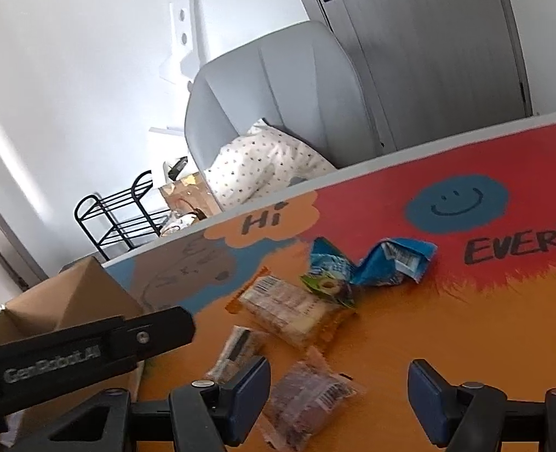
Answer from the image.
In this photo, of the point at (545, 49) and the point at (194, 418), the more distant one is the point at (545, 49).
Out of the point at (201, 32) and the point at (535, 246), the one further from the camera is the point at (201, 32).
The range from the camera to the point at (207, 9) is 1.7m.
